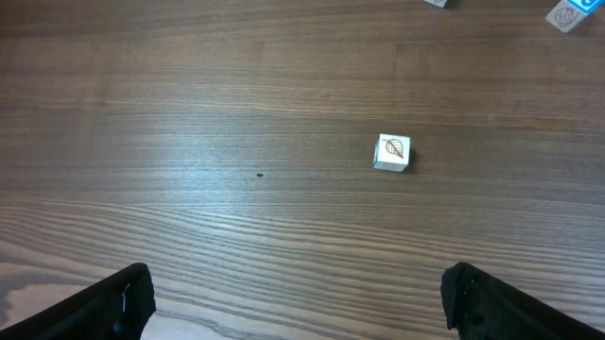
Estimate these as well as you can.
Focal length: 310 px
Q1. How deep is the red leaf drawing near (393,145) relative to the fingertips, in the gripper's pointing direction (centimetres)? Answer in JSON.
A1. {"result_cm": 21.4}

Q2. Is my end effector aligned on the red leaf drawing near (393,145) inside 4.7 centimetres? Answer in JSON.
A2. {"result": false}

